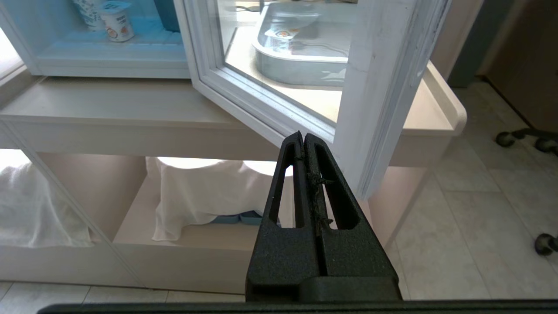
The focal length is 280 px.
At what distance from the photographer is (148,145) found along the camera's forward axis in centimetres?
54.4

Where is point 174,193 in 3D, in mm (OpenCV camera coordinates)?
(-302, 101, 812)

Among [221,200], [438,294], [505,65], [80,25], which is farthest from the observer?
[505,65]

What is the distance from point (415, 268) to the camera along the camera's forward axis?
1230 millimetres

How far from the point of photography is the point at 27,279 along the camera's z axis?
113.5 cm

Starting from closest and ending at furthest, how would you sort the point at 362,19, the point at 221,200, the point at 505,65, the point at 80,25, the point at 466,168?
the point at 362,19 → the point at 80,25 → the point at 221,200 → the point at 466,168 → the point at 505,65

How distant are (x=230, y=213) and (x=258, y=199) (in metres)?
0.116

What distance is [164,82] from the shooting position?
0.574 meters

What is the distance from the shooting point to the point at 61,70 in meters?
0.561

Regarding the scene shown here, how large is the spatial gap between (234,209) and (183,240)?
19.3 centimetres

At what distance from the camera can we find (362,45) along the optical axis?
234 millimetres

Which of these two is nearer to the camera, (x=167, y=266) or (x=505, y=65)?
(x=167, y=266)

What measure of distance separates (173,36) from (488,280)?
59.37 inches

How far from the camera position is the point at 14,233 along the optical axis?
0.877 meters

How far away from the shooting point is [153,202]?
0.961 metres

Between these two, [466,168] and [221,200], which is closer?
[221,200]

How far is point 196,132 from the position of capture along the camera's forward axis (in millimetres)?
508

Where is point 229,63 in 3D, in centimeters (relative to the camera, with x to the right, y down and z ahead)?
(-8.6, -16.3, 48.6)

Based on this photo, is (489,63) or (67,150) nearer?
(67,150)

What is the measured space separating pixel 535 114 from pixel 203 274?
224.2 centimetres

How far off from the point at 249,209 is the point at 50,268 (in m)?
0.817

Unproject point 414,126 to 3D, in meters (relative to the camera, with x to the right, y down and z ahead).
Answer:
(0.232, -0.056, 0.482)

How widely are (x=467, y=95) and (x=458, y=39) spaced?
115.8 centimetres
